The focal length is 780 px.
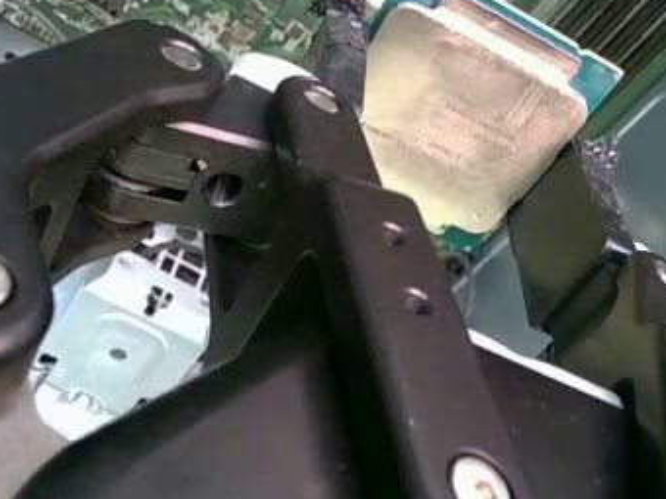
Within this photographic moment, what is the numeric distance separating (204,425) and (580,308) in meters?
0.080

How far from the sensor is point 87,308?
0.281 m

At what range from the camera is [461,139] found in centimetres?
14.6

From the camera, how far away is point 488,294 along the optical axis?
0.329 meters

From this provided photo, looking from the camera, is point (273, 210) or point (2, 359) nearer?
point (2, 359)

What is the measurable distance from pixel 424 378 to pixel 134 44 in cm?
5.9

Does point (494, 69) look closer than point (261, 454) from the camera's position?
No

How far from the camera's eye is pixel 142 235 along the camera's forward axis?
0.106 metres

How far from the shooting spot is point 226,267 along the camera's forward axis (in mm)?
110

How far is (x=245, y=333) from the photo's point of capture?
0.098 meters

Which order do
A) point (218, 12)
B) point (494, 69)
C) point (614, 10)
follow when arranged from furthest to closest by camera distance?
point (218, 12), point (614, 10), point (494, 69)

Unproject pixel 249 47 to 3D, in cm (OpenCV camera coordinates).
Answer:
(-3.2, -7.8, 29.8)

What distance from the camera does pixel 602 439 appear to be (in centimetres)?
8.6

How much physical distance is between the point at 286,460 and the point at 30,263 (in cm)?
2.7

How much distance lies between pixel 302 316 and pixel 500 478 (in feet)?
0.108

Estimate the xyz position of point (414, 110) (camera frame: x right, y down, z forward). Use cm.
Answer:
(1.5, -2.6, 14.2)

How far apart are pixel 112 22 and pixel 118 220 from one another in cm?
21.8

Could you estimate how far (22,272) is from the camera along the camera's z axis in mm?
66

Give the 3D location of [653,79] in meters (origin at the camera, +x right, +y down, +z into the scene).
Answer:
(0.123, -0.065, 0.285)

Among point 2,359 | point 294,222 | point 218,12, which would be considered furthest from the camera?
point 218,12

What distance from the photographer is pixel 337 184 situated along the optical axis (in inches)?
3.51

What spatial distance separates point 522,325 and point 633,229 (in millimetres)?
59

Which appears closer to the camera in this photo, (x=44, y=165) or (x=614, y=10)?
(x=44, y=165)
